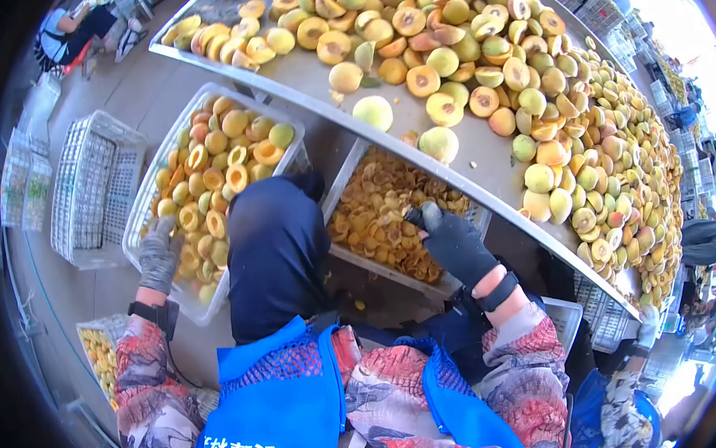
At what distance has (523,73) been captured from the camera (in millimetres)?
327

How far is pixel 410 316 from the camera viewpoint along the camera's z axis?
741mm

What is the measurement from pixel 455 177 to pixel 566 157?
273mm

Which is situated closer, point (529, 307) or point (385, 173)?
point (529, 307)

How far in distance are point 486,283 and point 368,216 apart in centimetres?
30.4

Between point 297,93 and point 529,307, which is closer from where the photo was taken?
point 529,307

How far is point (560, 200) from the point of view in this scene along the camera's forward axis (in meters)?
0.35

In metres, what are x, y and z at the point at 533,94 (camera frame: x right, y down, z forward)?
(0.314, -0.230, 0.321)

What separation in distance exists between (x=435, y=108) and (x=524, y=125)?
7.43 inches

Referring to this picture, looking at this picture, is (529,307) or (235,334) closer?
(529,307)

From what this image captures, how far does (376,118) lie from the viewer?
0.36 metres

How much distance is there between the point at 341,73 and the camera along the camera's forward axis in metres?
0.37

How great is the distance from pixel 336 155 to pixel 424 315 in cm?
59.4

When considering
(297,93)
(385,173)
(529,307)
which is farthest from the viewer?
(385,173)

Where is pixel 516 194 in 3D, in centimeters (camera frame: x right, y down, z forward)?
(30.0, -5.2, 40.1)

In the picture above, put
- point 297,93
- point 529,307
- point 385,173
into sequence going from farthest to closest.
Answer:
1. point 385,173
2. point 297,93
3. point 529,307

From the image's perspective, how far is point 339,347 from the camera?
0.25 meters

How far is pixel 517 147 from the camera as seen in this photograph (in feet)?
1.29

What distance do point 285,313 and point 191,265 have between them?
0.35 meters

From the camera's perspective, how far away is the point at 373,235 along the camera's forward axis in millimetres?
541

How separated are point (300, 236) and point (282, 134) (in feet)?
0.92

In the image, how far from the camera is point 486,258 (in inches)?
12.20

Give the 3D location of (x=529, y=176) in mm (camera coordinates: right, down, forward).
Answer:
(322, -85, 383)
